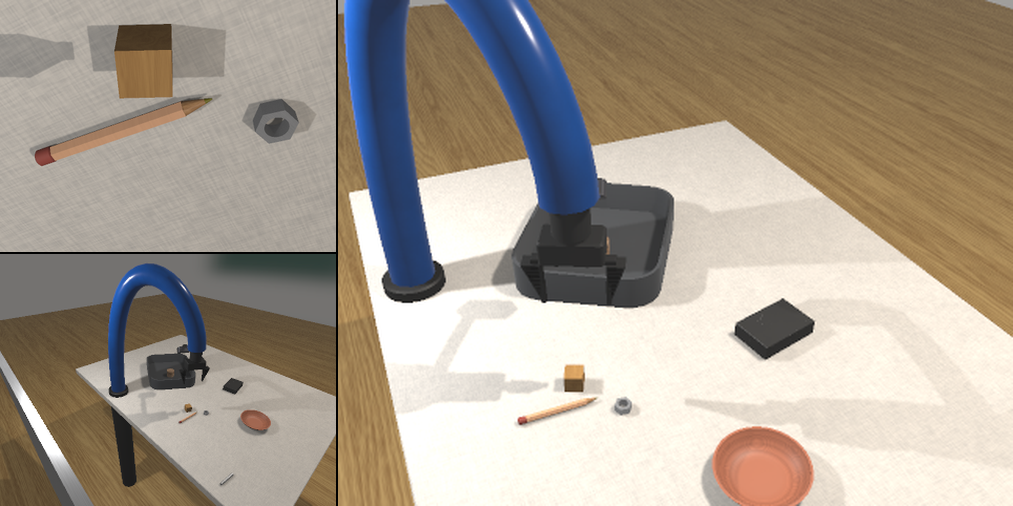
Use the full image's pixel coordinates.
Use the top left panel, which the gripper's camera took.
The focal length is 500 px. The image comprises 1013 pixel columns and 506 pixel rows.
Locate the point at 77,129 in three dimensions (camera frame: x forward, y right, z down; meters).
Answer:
(0.268, -0.048, 0.002)

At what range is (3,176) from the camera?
289 mm

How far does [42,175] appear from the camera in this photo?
0.289 meters

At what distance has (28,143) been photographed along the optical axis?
0.899 ft

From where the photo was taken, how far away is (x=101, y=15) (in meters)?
0.227

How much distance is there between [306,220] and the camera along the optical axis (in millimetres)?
311

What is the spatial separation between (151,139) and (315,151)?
9.0 cm

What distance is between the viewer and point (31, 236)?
0.322 metres

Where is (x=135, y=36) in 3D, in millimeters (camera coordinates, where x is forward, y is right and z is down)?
(221, -15, -39)

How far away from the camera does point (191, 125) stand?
26.6cm

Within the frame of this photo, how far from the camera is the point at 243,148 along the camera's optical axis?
0.276m
